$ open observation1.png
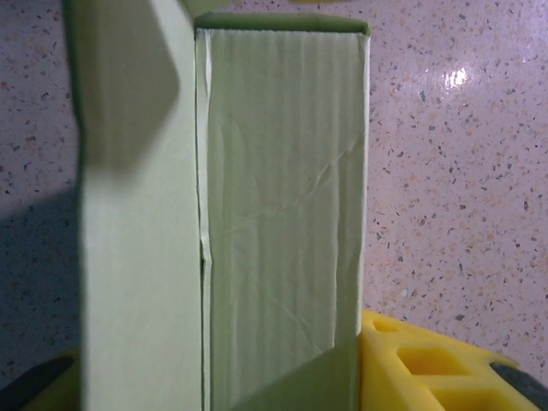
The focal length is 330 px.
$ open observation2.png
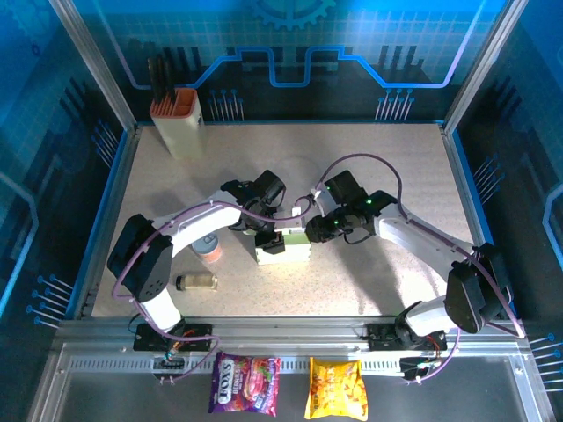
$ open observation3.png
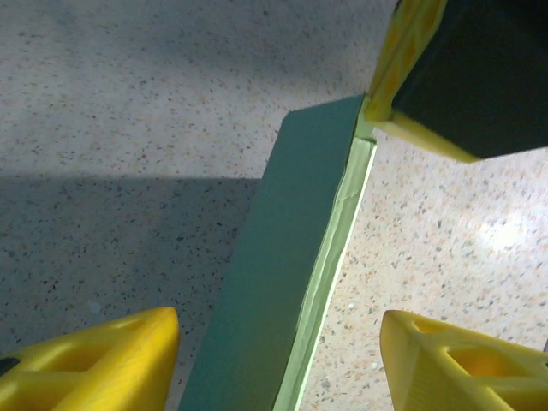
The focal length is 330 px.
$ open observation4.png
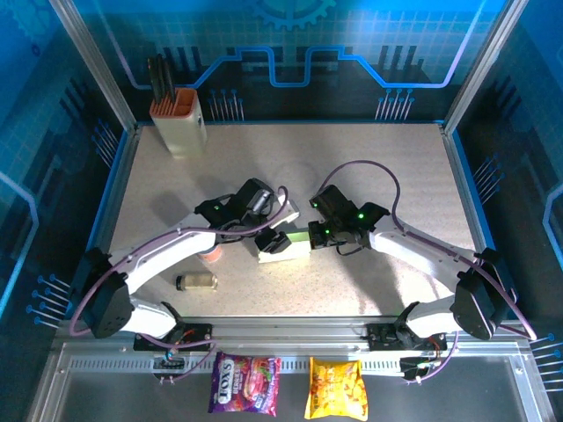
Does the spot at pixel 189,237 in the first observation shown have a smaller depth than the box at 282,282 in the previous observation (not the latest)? yep
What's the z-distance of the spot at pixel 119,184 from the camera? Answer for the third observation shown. roughly 240 millimeters
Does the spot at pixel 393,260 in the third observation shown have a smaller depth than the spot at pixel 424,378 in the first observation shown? nope
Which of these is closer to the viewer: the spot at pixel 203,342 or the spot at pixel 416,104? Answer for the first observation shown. the spot at pixel 203,342
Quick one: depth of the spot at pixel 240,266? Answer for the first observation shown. roughly 71 millimeters
